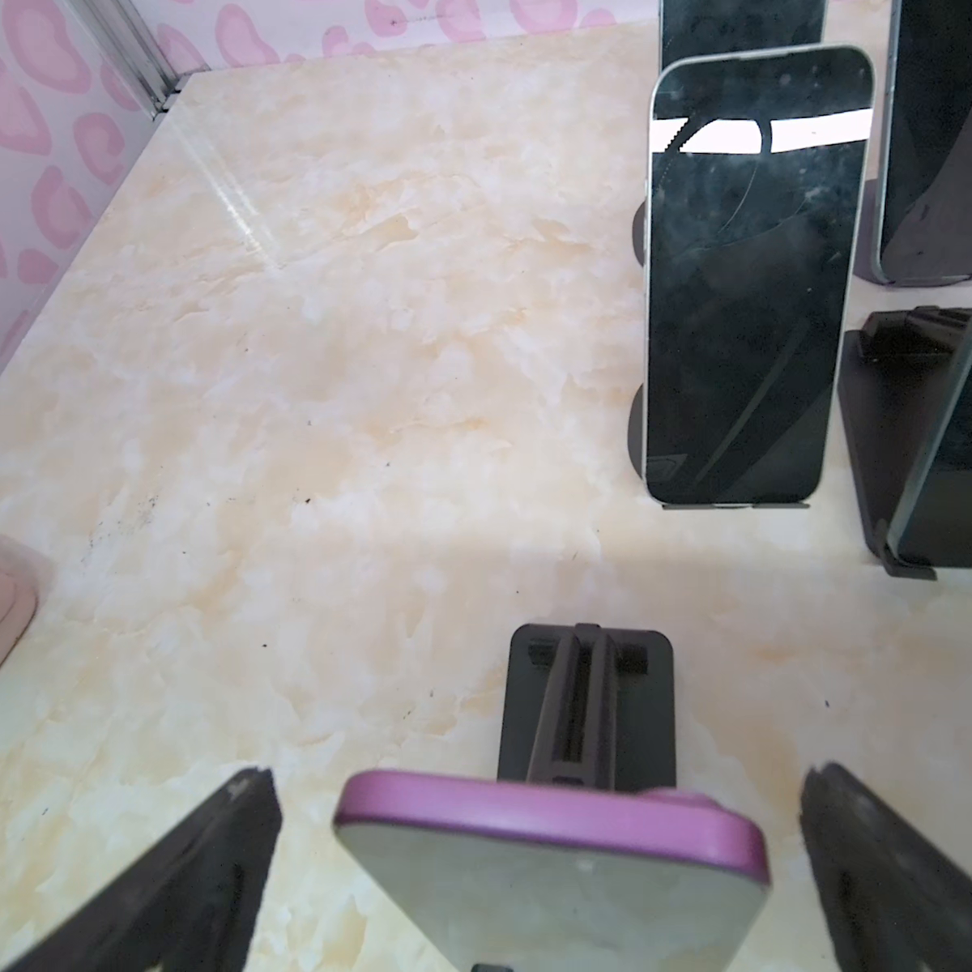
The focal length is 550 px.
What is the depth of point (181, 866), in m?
0.073
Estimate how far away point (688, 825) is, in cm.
8.0
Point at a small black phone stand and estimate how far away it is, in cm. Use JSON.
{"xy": [590, 679], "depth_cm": 19.6}
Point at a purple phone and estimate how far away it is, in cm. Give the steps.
Pixel: (542, 879)
Edge pixels: (362, 866), (765, 895)
Span in the image = sqrt((765 - 362)^2 + (895 - 866)^2) = 404 px
Actual span: about 6.9 cm
Distance from the camera = focal length * actual span / span in the image = 550 * 6.9 / 404 = 9.4 cm
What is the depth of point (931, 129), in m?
0.253
